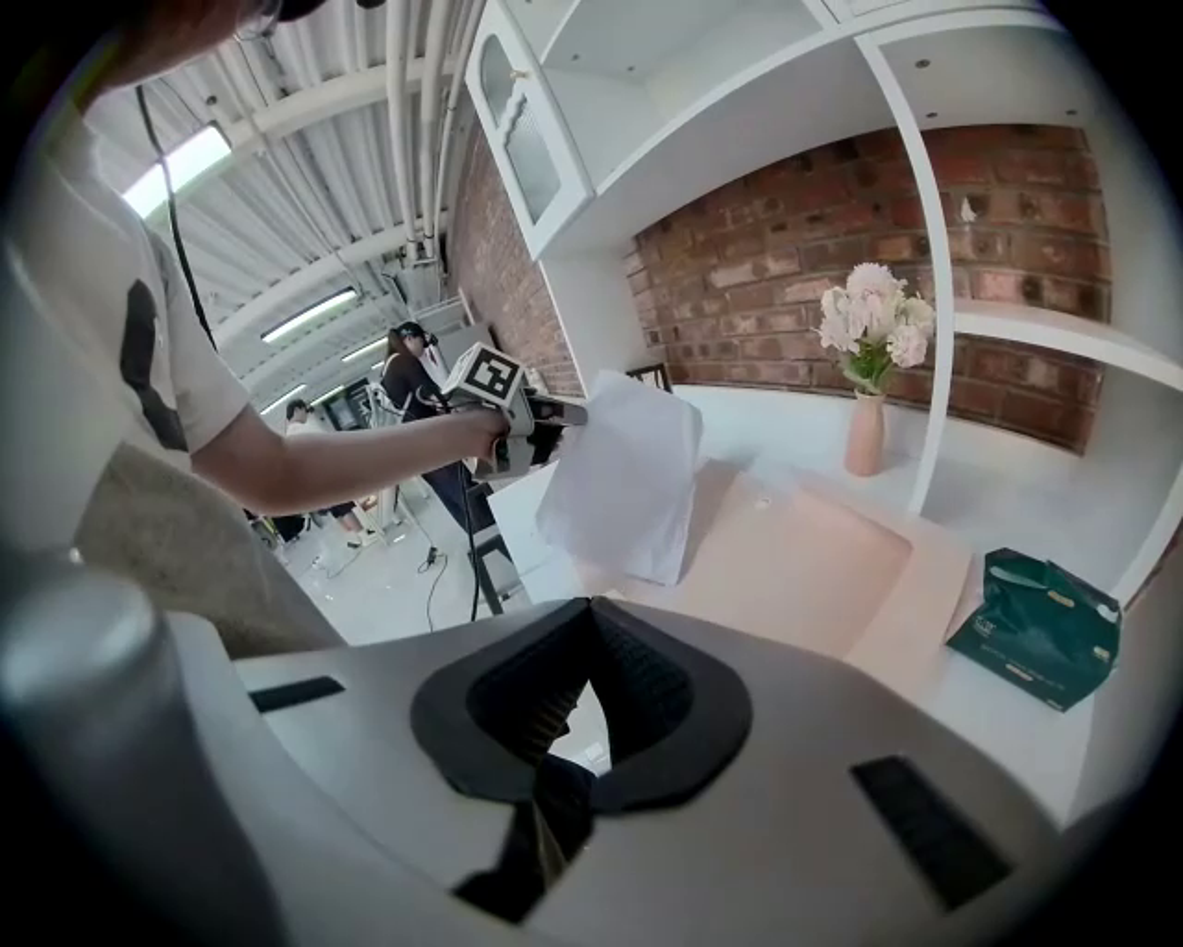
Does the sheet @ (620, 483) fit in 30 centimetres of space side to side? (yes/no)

Yes.

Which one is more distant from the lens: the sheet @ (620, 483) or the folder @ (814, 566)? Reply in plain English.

the sheet

